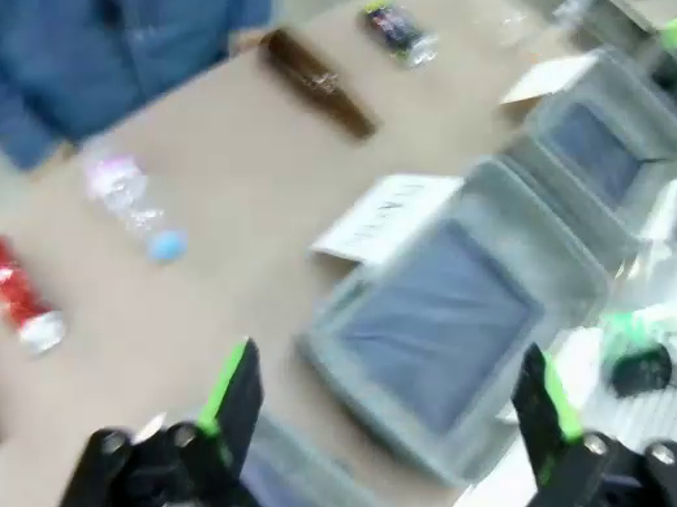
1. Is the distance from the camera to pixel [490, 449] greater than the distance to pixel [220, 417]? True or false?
True.
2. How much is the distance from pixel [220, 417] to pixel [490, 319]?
Roughly 17.9in.
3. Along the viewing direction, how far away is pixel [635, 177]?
Roughly 25.5in.
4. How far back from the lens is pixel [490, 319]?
Roughly 20.2in.
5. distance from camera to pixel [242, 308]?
Roughly 19.4in.
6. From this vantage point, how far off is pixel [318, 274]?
Roughly 20.5in.
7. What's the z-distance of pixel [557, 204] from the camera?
Roughly 21.2in.
